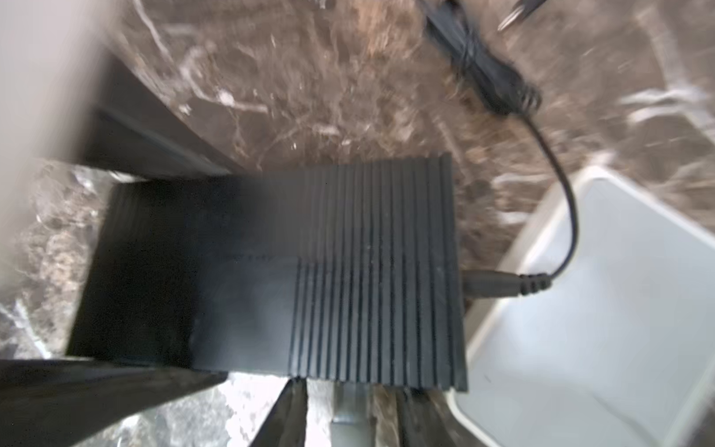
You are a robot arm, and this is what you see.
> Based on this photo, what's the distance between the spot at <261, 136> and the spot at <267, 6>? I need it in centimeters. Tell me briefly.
Around 7.0cm, point to point.
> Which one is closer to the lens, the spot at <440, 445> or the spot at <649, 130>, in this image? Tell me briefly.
The spot at <440, 445> is nearer the lens.
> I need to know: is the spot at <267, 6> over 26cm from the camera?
No.
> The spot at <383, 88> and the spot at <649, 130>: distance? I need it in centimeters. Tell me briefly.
Roughly 12.3cm in a straight line.
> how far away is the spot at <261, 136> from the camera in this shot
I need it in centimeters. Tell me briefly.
Roughly 15.2cm.
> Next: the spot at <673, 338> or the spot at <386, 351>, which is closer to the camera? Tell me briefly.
Closer: the spot at <386, 351>
